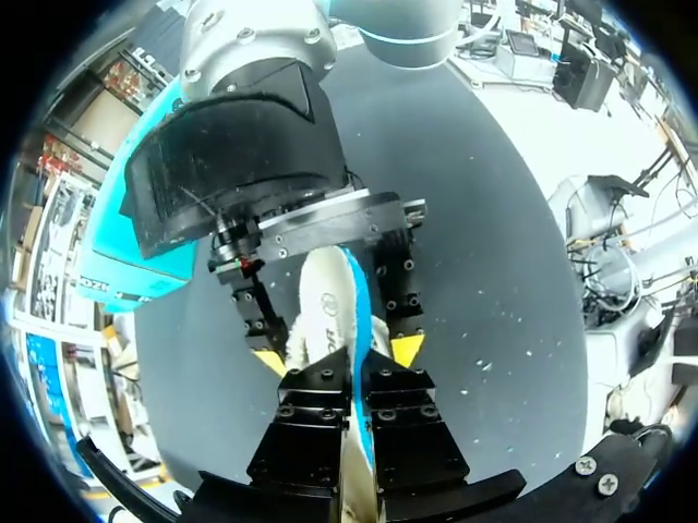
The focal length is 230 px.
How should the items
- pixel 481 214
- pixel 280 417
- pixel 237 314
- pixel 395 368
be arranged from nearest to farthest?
pixel 280 417
pixel 395 368
pixel 481 214
pixel 237 314

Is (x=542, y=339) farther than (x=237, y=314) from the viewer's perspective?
No

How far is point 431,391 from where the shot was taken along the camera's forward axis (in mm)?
77

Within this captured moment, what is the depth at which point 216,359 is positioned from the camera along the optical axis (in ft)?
0.695

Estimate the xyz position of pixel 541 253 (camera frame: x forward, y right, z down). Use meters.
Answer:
(0.146, 0.155, -0.012)

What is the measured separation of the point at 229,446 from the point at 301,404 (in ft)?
0.775

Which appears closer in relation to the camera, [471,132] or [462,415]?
[462,415]

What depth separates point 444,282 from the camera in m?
0.166

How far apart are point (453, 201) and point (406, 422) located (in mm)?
171

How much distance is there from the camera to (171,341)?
0.797ft

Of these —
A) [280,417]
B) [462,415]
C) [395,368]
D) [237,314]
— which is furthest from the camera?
[237,314]

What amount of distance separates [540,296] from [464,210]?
0.097 m

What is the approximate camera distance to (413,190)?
190mm

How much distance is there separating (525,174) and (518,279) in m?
0.105

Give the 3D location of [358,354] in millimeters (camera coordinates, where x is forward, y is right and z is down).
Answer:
(106, 1, 42)

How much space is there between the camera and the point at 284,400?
0.073 metres

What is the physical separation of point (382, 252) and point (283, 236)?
48 millimetres

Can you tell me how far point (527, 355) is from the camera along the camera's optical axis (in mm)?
133

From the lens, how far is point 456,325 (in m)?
0.156

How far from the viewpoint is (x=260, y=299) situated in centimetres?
13.9

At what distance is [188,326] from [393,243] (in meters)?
0.284

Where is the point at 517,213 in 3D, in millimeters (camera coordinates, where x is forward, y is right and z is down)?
(159, 140, -48)
